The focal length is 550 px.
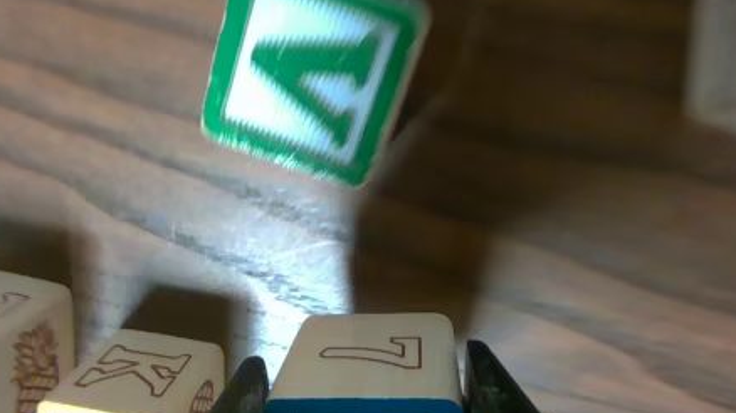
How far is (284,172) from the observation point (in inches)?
4.74

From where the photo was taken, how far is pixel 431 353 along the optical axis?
92mm

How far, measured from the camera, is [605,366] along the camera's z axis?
0.123 meters

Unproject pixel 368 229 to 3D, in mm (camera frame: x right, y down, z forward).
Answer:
(0, 5, 121)

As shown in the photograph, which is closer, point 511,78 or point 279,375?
point 279,375

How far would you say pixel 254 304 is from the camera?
13.1 centimetres

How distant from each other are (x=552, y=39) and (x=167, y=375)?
10.8 centimetres

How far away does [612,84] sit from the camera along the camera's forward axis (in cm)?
10.6

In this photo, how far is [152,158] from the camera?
0.124 m

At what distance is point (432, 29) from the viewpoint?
0.108 m

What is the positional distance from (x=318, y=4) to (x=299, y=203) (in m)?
0.052

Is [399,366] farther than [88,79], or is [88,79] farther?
[88,79]

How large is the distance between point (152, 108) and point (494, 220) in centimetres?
8.0

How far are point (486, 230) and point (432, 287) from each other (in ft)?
0.059

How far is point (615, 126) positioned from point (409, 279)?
0.175 ft

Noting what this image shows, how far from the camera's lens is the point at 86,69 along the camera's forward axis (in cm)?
12.0

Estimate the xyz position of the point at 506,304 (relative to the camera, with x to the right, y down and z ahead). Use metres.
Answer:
(0.031, 0.022, 0.122)

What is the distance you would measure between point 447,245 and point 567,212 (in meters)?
0.026

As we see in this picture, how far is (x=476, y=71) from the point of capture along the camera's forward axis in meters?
0.109

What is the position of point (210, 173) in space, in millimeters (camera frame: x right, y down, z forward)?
(-36, -7, 123)

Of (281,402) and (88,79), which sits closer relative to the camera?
(281,402)
